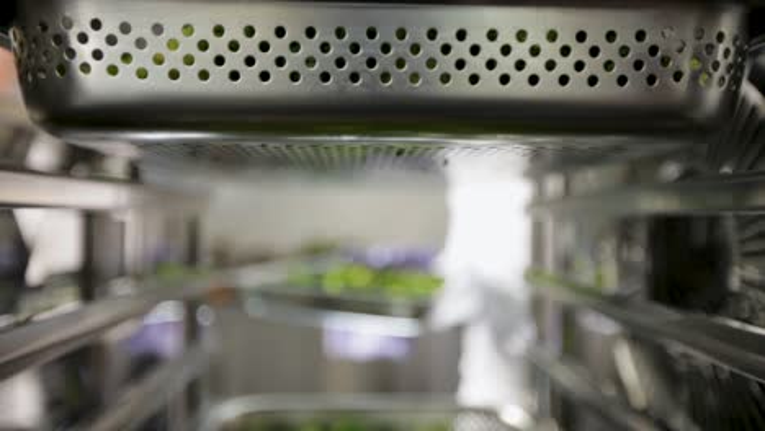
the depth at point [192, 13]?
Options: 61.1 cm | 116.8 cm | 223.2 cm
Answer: 116.8 cm
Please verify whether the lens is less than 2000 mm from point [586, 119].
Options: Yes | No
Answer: Yes
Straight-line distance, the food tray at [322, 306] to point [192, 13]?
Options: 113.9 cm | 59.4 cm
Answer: 113.9 cm
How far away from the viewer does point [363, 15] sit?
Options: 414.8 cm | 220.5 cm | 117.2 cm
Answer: 117.2 cm
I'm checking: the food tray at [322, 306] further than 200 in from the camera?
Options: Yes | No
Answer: No
